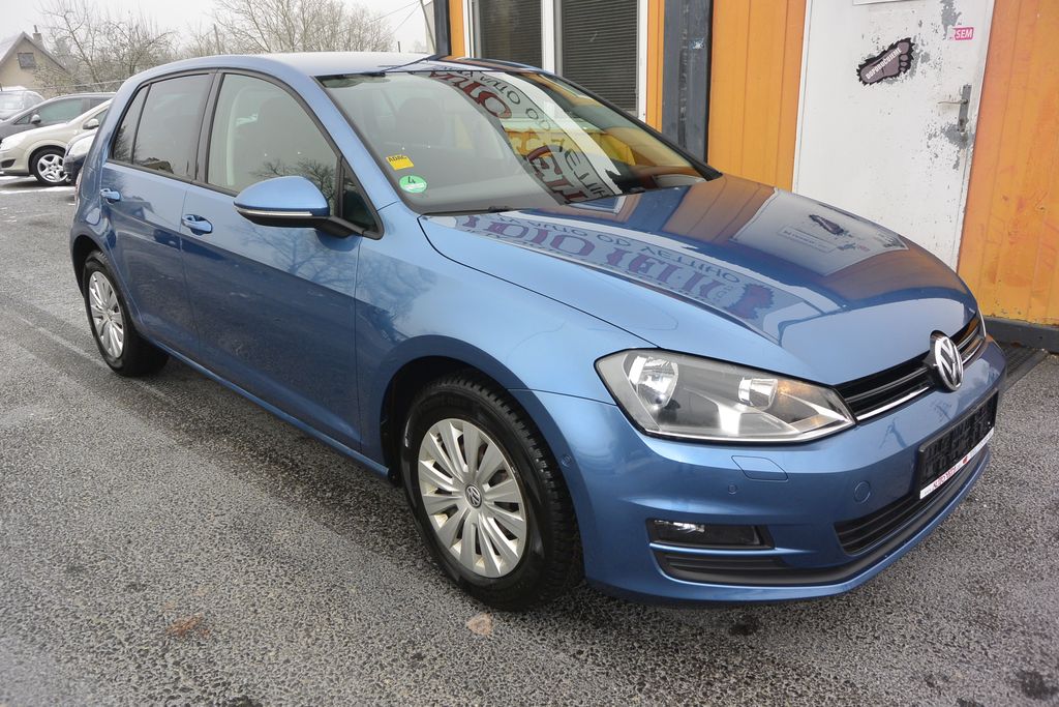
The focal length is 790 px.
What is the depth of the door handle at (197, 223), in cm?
268.6
